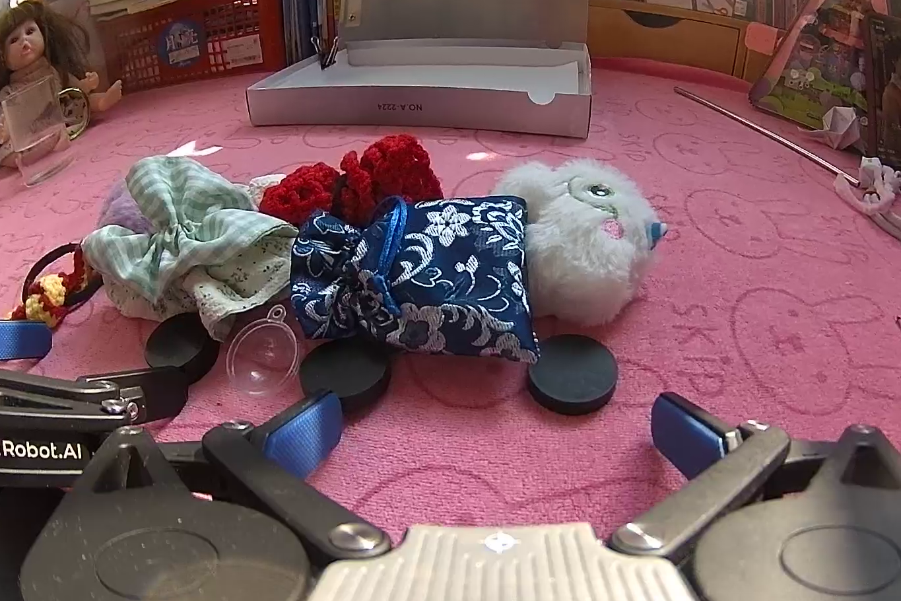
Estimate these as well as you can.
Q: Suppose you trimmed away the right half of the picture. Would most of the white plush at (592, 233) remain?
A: No.
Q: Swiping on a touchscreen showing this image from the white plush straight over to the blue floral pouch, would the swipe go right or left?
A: Left.
